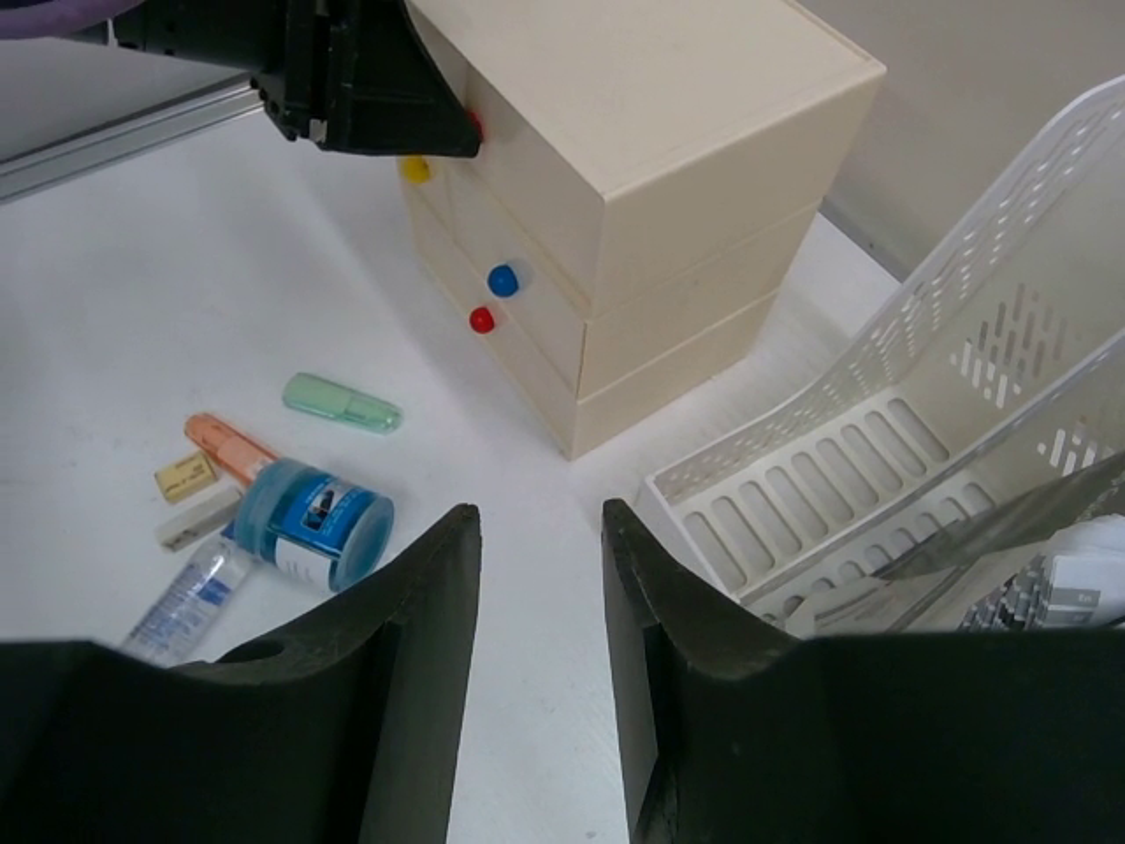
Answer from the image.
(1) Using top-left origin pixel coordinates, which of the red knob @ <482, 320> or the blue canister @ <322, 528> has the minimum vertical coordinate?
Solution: The red knob.
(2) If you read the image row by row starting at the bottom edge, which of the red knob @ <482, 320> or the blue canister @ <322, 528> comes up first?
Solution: The blue canister.
